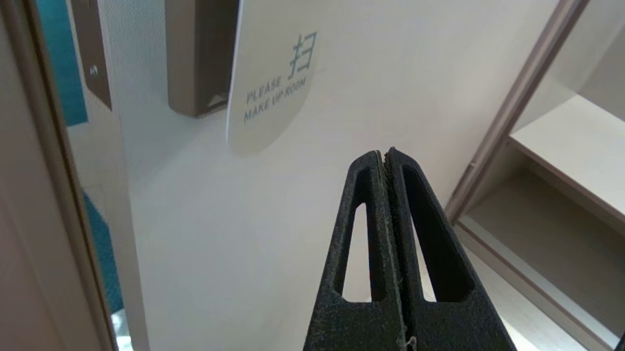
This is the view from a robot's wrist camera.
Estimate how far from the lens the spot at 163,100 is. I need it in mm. 290 millimetres
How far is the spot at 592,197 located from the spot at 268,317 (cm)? 82.7 centimetres
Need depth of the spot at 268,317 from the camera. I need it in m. 0.668 metres
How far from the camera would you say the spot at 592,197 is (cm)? 101.3 centimetres
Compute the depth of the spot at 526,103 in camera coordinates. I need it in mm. 1028 millimetres
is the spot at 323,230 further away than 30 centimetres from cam yes
